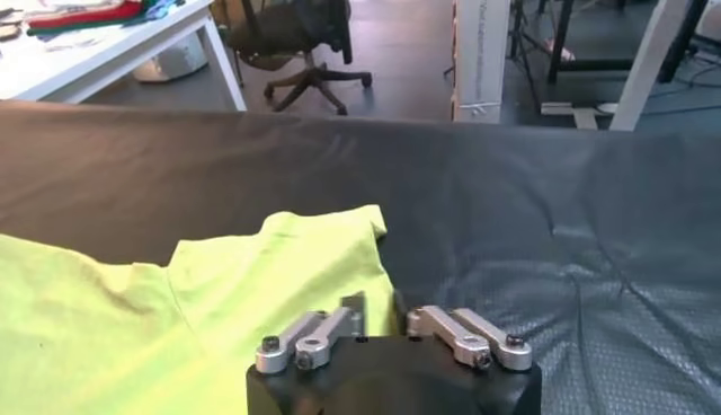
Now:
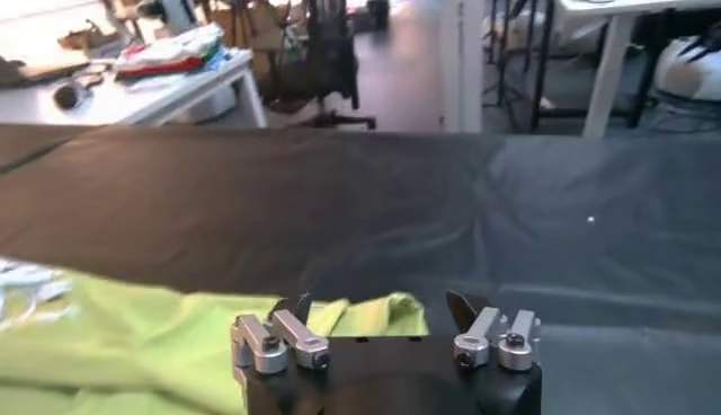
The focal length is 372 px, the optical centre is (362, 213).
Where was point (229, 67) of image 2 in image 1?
[180, 15]
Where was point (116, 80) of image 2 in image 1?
[29, 34]
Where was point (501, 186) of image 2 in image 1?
[602, 242]
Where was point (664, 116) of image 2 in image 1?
[703, 68]
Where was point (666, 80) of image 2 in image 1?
[704, 24]
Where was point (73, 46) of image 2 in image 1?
out of view
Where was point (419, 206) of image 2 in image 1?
[455, 286]
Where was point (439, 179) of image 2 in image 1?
[486, 222]
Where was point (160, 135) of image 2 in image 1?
[62, 121]
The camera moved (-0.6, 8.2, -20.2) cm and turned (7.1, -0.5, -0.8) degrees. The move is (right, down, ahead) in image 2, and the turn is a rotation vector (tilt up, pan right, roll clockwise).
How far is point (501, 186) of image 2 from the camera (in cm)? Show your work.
Match in image 1: (602, 242)
Lens distortion: small
With the camera's turn undone = (602, 242) rotated by (-7.1, 0.5, 0.8) degrees = (610, 293)
Parallax in x = 610 - 501 = 109 px
Pixels from centre = 610 - 362 = 248 px
Depth = (focal length * move right - pixels from centre * move ahead) / parallax = (372 * (-0.6) - 248 * (-20.2)) / 109 = (-223.2 - (-5009.6)) / 109 = 4786.4 / 109 = 43.9 cm
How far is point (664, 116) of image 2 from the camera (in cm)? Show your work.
Match in image 1: (703, 68)
Lens distortion: small
With the camera's turn undone = (703, 68) rotated by (-7.1, 0.5, 0.8) degrees = (697, 123)
Parallax in x = 697 - 664 = 33 px
Pixels from centre = 697 - 362 = 335 px
Depth = (focal length * move right - pixels from centre * move ahead) / parallax = (372 * (-0.6) - 335 * (-20.2)) / 33 = (-223.2 - (-6767)) / 33 = 6543.8 / 33 = 198.3 cm
